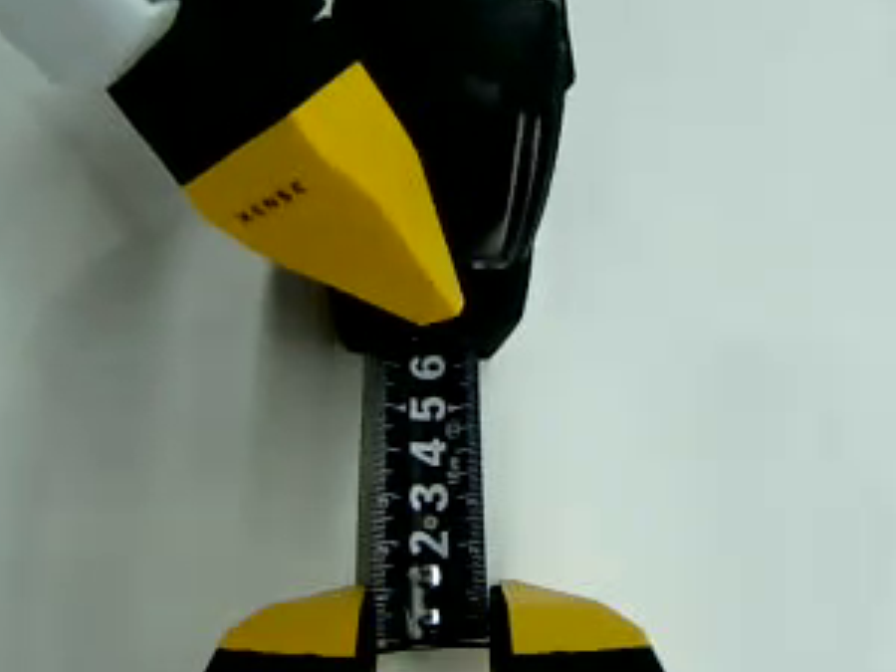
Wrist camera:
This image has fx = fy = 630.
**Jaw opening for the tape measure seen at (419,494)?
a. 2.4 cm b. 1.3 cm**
a. 2.4 cm

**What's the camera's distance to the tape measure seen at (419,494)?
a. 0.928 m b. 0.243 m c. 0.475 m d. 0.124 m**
d. 0.124 m

